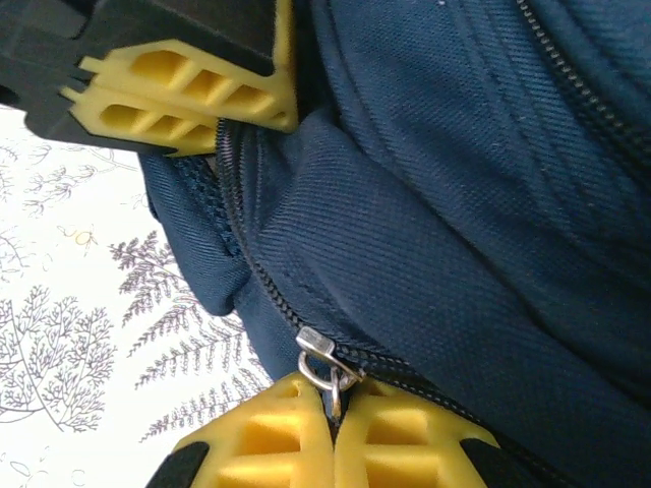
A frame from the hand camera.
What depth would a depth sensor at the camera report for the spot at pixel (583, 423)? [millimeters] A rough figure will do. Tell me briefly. About 69 mm from the camera.
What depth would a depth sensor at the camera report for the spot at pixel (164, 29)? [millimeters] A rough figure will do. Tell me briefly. About 69 mm from the camera.
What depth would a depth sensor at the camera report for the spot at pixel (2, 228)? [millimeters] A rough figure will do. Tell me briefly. About 185 mm from the camera.
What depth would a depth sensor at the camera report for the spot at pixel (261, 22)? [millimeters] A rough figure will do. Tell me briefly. About 84 mm from the camera.
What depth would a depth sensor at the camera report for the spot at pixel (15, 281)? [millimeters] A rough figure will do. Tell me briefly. About 169 mm from the camera.
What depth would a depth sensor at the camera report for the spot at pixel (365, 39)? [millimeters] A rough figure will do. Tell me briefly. About 88 mm from the camera.
